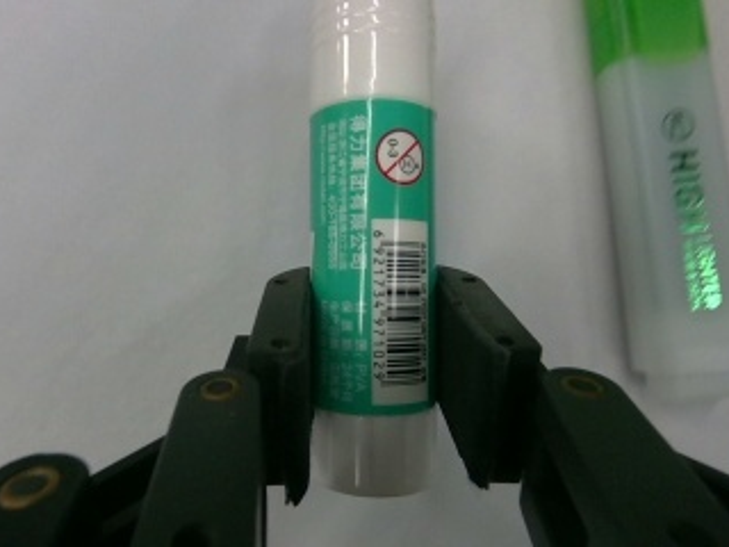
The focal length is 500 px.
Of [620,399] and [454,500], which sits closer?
[620,399]

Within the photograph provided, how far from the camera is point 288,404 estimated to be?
6.8 centimetres

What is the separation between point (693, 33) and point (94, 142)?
6.11 inches

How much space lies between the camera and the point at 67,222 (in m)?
0.131

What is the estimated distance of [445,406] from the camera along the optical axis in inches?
3.40

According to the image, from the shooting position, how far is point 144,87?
13.3 cm

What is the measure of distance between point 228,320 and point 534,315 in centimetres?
8.0

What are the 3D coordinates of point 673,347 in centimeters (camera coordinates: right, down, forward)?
(7.2, 1.7, 12.0)

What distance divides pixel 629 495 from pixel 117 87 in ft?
0.481

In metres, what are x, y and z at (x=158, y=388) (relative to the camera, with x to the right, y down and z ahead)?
(-0.055, 0.031, 0.129)

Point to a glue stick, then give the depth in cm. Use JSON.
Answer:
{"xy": [372, 185], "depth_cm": 7.9}

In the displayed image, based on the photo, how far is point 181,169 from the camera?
0.132 m

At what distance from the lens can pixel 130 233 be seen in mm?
131

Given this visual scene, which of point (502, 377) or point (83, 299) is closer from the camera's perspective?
point (502, 377)

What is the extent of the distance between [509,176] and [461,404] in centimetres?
7.4

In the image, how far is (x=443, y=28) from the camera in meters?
0.136

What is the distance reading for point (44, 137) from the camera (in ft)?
0.434
